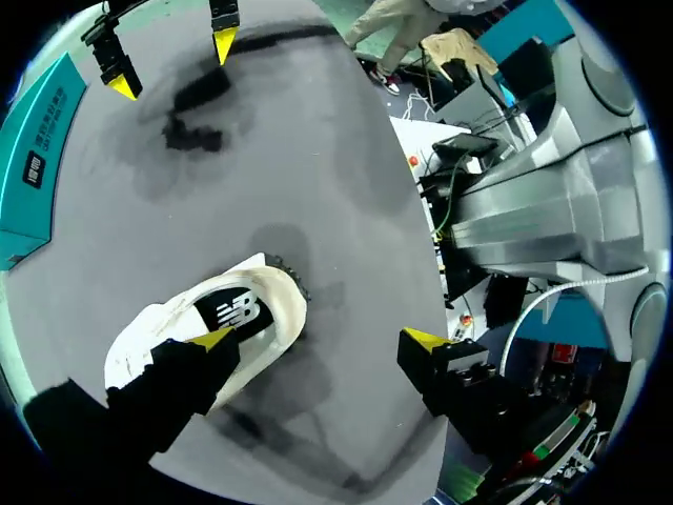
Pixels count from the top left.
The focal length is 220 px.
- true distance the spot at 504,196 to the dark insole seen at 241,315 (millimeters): 643
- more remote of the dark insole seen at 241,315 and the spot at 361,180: spot at 361,180
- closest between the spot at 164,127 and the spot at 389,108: spot at 164,127
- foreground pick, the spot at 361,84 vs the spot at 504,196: spot at 361,84
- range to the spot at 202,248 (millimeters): 230
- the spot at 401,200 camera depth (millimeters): 320
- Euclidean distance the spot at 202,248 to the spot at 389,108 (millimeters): 1558
